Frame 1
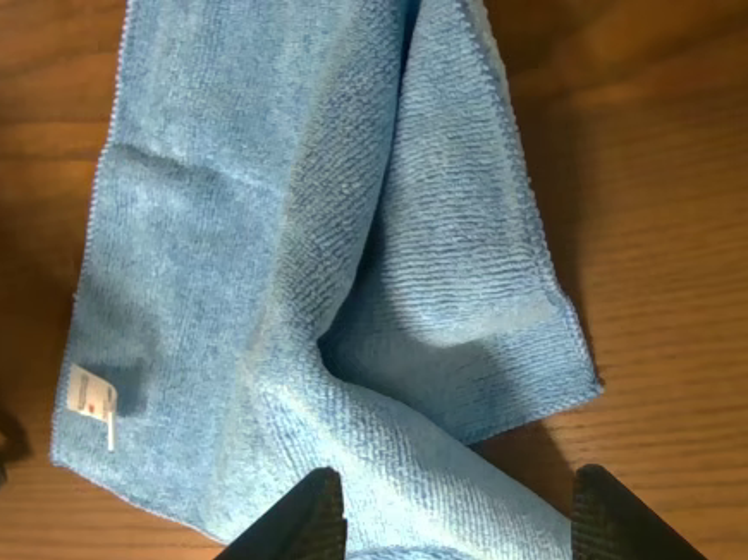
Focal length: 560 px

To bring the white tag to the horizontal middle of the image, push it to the right.
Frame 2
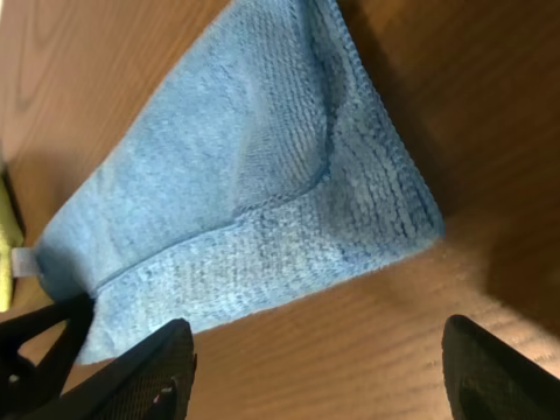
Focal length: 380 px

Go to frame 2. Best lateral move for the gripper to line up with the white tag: left.
